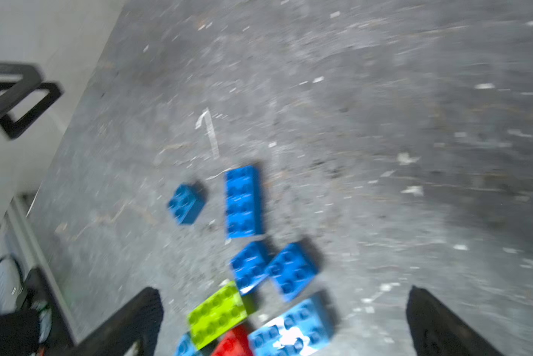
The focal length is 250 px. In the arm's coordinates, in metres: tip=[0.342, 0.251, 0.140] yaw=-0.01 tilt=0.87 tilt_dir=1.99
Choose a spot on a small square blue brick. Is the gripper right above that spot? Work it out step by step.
Small square blue brick: pixel (292, 270)
Going straight down, the gripper lands at: (359, 268)
Offset right in the image ≈ -0.053 m
Offset up in the image ≈ -0.004 m
Image right, in the arm's axes = (cos(yaw), sin(yaw)) = (cos(-0.01), sin(-0.01)) = (1.000, -0.010)
Image up, in the arm's axes = (-sin(yaw), cos(yaw)) = (0.010, 1.000)
Move = offset right · image right + offset up · image up = -0.053 · (1.000, -0.010) + (-0.004) · (0.010, 1.000) = (-0.053, -0.003) m
Target = tip + move = (0.342, 0.251) + (-0.053, -0.003) = (0.289, 0.248) m
Distance to move = √((-0.053)² + (-0.003)²) = 0.053 m
Lined up (within 0.02 m)? 0.053 ≥ 0.02, so no
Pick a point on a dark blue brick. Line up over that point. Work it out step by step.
Dark blue brick: pixel (186, 204)
Going straight down, the gripper lands at: (359, 268)
Offset right in the image ≈ -0.180 m
Offset up in the image ≈ 0.053 m
Image right, in the arm's axes = (cos(yaw), sin(yaw)) = (cos(-0.01), sin(-0.01)) = (1.000, -0.010)
Image up, in the arm's axes = (-sin(yaw), cos(yaw)) = (0.010, 1.000)
Move = offset right · image right + offset up · image up = -0.180 · (1.000, -0.010) + 0.053 · (0.010, 1.000) = (-0.179, 0.055) m
Target = tip + move = (0.342, 0.251) + (-0.179, 0.055) = (0.163, 0.306) m
Distance to move = √((-0.179)² + 0.055²) = 0.187 m
Lined up to begin with (within 0.02 m)? 0.187 ≥ 0.02, so no
